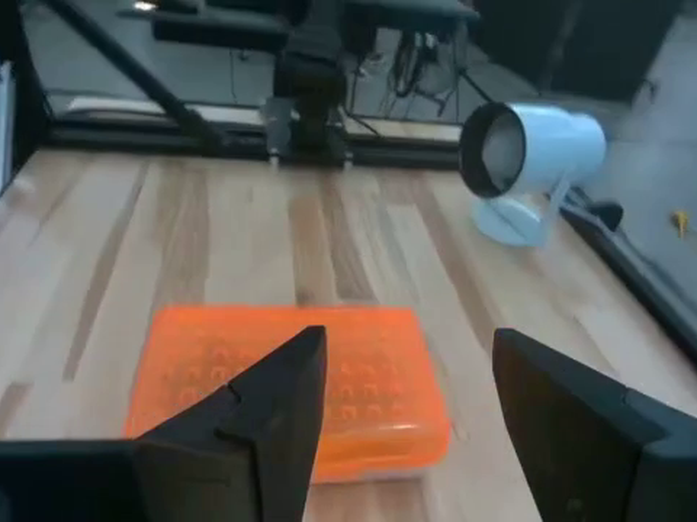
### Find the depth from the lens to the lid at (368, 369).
The lid at (368, 369) sits about 335 millimeters away.

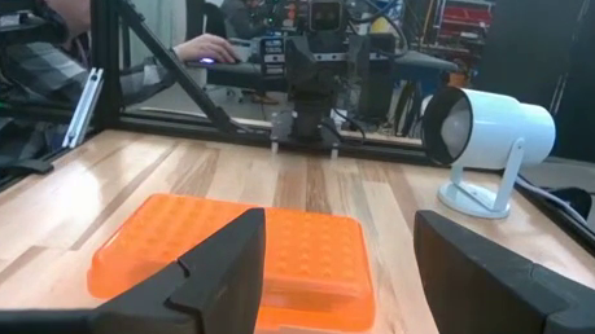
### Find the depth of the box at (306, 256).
The box at (306, 256) sits about 328 millimeters away.

